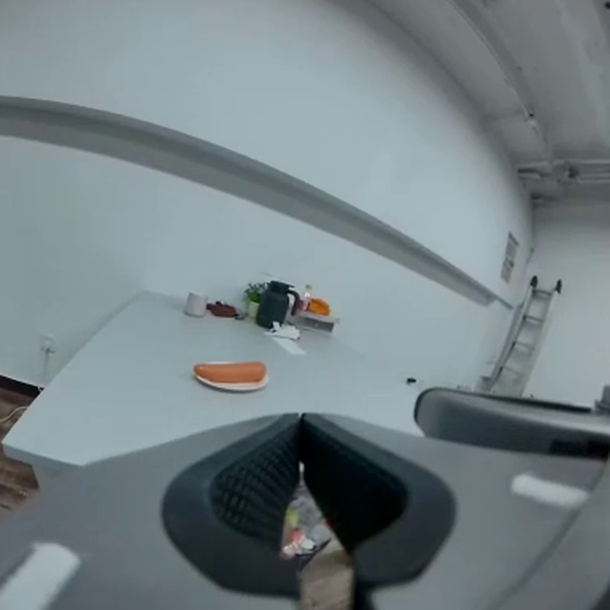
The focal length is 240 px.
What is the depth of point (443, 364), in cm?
220.8
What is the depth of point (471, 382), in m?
2.661
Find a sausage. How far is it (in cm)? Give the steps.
Location: (229, 374)
Endpoints: (196, 372), (266, 372)
Span in the image = 266 − 196 = 70 px
Real span ≈ 15.6 cm
Distance from the camera = focal length × real span ÷ span in the image = 240 × 15.6 ÷ 70 = 53.5 cm
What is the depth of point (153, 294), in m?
1.027
